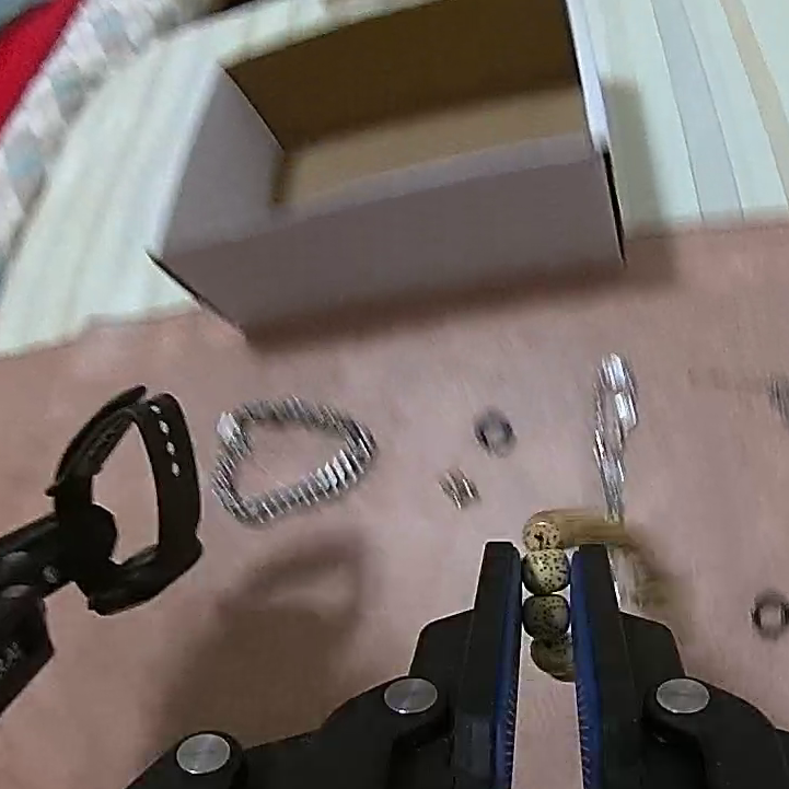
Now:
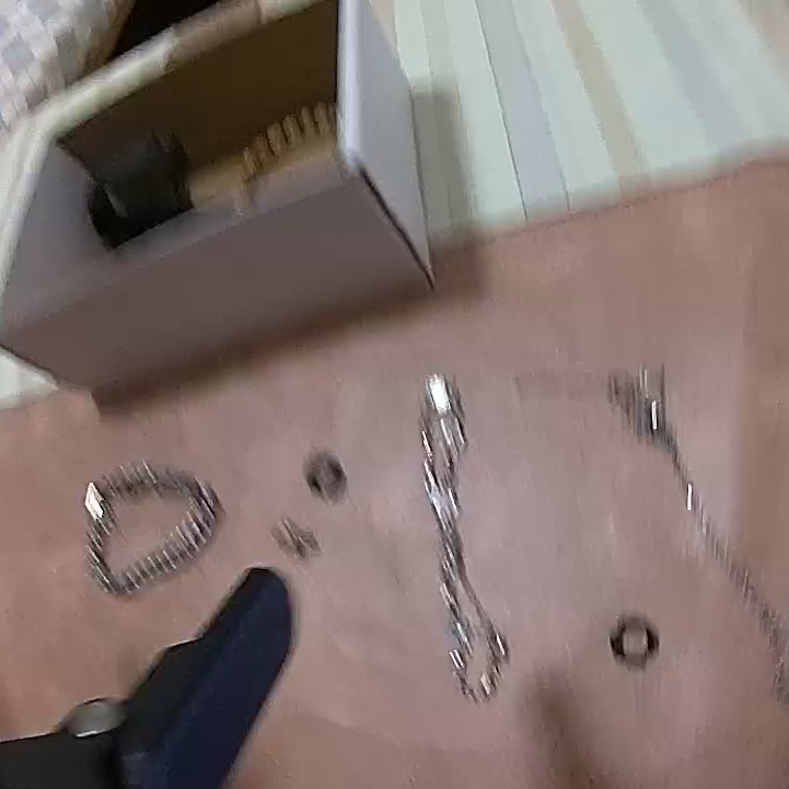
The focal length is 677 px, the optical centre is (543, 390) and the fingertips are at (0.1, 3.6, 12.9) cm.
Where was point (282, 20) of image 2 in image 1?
out of view
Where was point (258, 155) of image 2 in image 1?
[439, 117]
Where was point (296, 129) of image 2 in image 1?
[486, 102]
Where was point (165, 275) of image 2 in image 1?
[363, 220]
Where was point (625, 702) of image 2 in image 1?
[759, 666]
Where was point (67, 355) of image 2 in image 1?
[229, 283]
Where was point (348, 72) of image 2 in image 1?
[585, 54]
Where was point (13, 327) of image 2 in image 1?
[180, 248]
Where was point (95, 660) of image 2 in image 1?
[213, 585]
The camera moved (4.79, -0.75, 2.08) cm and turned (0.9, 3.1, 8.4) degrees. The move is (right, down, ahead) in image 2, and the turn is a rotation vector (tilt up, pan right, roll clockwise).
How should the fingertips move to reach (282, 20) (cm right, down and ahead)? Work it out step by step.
Same point in image 1: out of view, so can't triangulate
Estimated depth: about 24.6 cm
Right of the camera: about -11.3 cm
Down from the camera: about -16.1 cm
Offset = (right, down, depth) - fingertips = (-11.3, -16.1, 24.6) - (0.1, 3.6, 12.9) = (-11.4, -19.7, 11.7) cm
Between the fingers? no
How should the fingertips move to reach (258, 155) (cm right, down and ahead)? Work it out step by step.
Same point in image 1: (439, 117)
Lens distortion: too large to triangulate
Estimated depth: about 29.3 cm
Right of the camera: about -13.8 cm
Down from the camera: about -11.4 cm
Offset = (right, down, depth) - fingertips = (-13.8, -11.4, 29.3) - (0.1, 3.6, 12.9) = (-13.9, -15.0, 16.4) cm
Between the fingers? no
